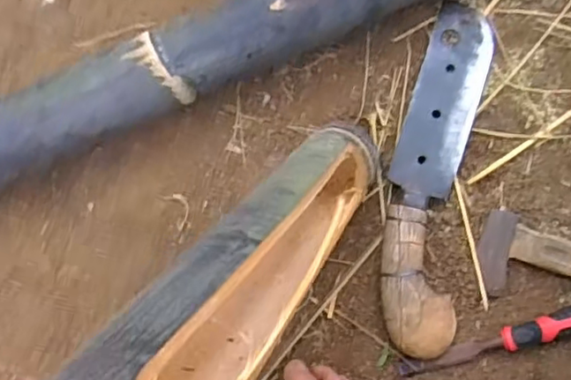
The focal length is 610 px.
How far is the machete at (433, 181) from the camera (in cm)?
64.5
